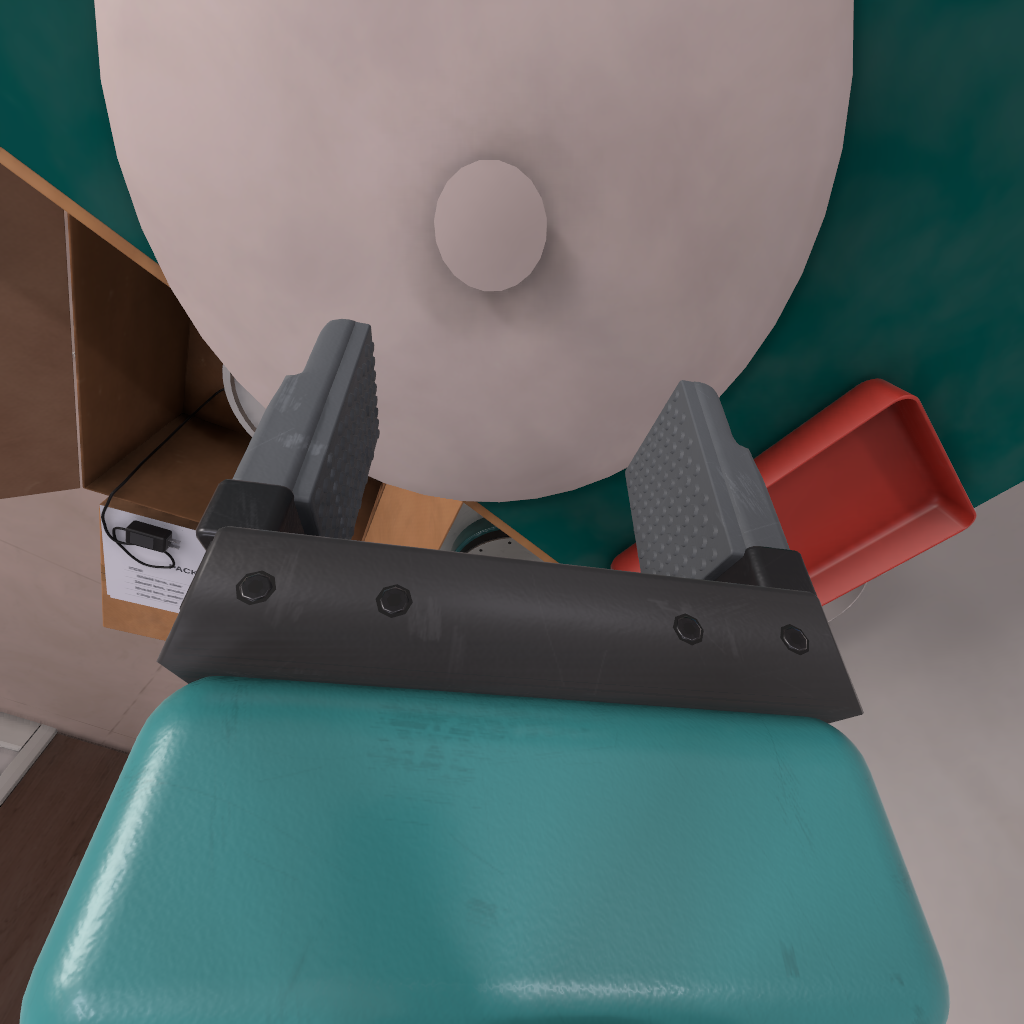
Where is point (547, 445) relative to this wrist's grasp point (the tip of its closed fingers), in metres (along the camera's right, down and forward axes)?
(0.018, -0.008, 0.124)

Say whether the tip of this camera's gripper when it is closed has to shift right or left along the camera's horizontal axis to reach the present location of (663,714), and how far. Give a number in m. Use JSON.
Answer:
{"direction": "right", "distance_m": 0.019}

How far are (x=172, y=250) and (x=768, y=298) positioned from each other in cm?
26.4

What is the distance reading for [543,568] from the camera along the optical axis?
0.230ft

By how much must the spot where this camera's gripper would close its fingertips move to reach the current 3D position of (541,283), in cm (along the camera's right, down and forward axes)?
(1.1, -7.0, 7.1)

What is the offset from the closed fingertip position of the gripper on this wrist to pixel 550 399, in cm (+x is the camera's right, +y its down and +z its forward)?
(1.8, -2.8, 10.5)

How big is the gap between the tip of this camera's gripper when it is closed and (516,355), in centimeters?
10.0

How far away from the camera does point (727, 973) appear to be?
46mm

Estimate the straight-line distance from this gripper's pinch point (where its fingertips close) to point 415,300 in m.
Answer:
0.107

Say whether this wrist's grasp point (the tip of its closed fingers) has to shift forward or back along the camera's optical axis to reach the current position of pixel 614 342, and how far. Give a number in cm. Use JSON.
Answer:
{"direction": "forward", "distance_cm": 8.9}

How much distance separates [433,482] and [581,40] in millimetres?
193

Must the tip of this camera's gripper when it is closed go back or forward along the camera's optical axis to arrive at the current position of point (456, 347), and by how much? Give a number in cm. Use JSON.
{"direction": "forward", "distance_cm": 8.6}

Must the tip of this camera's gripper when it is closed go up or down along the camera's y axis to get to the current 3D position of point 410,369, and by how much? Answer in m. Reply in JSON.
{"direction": "up", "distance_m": 0.039}

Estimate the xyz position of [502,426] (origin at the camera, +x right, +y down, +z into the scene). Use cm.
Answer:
(-0.5, -4.5, 24.2)

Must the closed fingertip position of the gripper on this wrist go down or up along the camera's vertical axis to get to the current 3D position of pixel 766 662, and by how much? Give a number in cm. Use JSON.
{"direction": "down", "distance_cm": 5.1}

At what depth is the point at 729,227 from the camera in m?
0.194

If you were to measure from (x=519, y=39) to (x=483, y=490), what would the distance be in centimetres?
18.8

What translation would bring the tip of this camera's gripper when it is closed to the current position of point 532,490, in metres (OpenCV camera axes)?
(0.010, 0.016, 0.146)

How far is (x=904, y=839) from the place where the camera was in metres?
0.926

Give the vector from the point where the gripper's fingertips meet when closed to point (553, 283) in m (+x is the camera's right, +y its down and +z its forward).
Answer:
(0.016, -0.070, 0.071)
